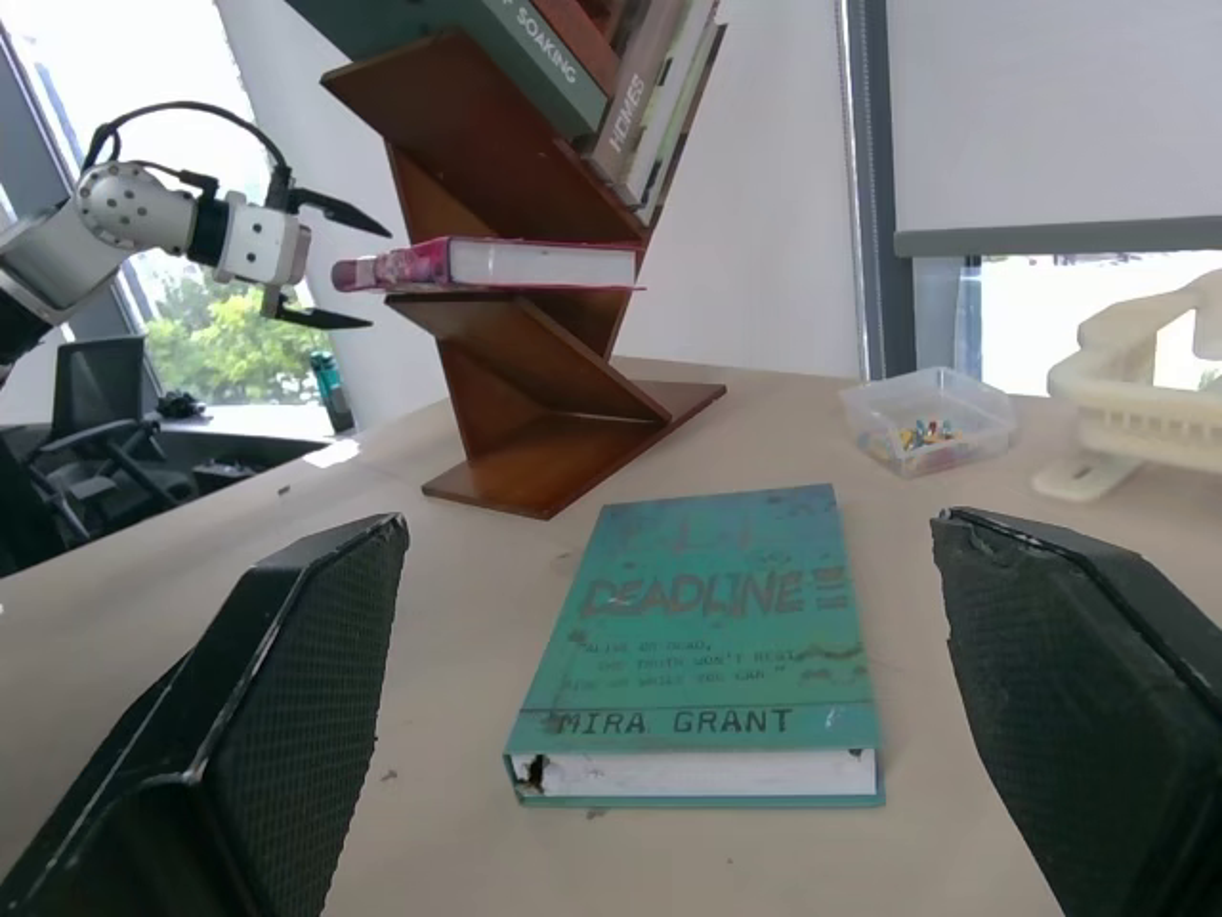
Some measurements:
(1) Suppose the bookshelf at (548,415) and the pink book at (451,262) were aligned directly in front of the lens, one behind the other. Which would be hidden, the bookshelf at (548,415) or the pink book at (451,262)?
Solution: the bookshelf
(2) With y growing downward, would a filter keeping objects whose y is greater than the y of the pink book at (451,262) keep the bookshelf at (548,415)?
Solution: yes
